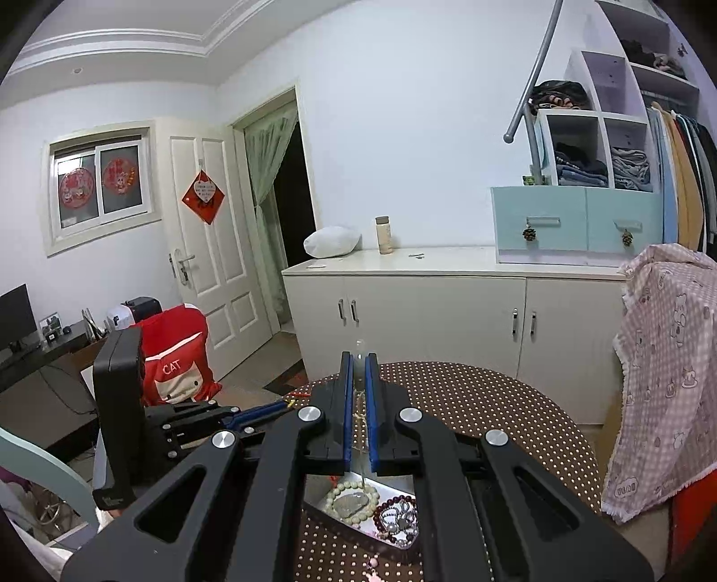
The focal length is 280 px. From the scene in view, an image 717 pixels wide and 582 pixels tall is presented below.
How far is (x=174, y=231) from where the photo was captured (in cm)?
151.0

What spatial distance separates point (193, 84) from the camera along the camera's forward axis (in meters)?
1.596

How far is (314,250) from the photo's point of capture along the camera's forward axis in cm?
154.8

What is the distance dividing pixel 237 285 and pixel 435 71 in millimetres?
2032

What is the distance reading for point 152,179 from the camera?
1522 mm

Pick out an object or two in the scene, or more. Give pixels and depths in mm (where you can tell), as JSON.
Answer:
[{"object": "tray", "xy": [321, 513], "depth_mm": 208}, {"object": "dark red bracelet", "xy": [385, 514]}, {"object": "red-covered chair", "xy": [179, 363], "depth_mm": 866}, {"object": "thin chain necklace", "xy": [360, 417]}]

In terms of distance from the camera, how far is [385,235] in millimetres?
1416

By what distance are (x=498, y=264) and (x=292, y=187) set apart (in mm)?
1973

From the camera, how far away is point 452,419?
1.258 feet

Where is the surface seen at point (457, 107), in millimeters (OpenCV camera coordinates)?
(496, -918, 1087)

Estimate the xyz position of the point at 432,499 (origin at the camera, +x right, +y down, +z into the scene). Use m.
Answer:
(0.016, 0.046, 0.047)

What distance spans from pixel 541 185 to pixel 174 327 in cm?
145.5

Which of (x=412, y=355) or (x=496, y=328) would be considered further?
(x=412, y=355)

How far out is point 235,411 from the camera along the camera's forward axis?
0.198 meters

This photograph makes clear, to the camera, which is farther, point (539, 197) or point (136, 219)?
point (136, 219)

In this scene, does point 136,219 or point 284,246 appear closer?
point 136,219

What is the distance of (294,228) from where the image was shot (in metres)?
2.485

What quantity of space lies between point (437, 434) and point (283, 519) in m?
0.047
